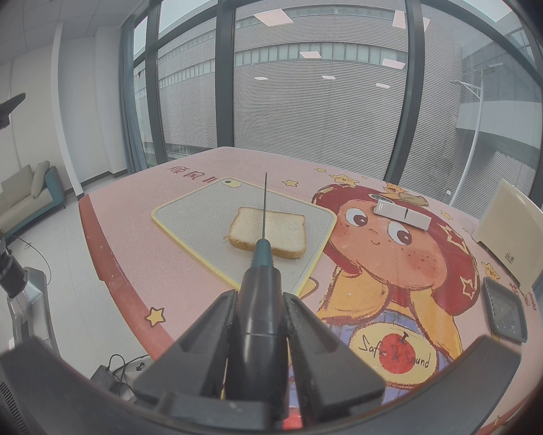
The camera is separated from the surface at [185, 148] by 1932 millimetres.
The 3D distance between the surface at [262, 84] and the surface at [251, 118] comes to 320 millimetres.
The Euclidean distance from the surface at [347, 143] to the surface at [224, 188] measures 1126 millimetres.
